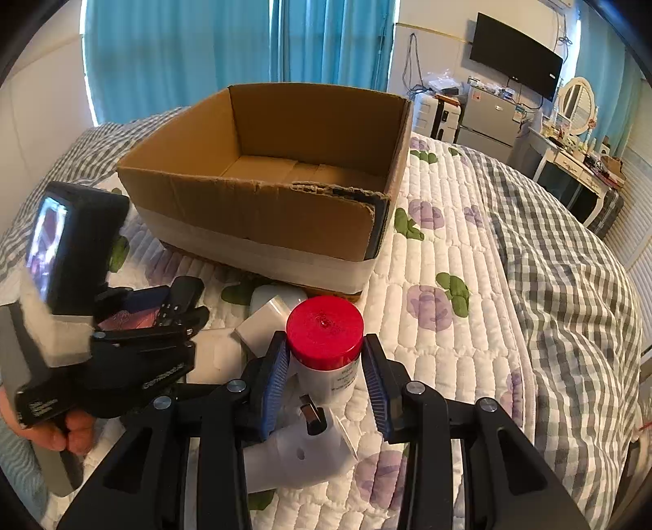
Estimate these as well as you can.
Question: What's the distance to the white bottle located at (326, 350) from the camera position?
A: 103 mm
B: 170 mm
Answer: A

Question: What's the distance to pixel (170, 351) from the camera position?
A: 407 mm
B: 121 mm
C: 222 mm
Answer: B

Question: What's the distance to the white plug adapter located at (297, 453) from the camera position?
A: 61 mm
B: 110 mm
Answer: B

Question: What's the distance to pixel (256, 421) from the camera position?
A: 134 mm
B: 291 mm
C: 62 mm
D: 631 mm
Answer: C

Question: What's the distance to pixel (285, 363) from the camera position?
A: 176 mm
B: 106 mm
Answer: B

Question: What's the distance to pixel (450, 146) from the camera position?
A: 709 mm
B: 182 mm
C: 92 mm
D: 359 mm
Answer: D

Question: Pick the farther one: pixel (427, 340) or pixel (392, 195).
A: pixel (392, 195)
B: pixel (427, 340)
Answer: B

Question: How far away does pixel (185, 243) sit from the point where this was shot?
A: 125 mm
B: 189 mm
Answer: B

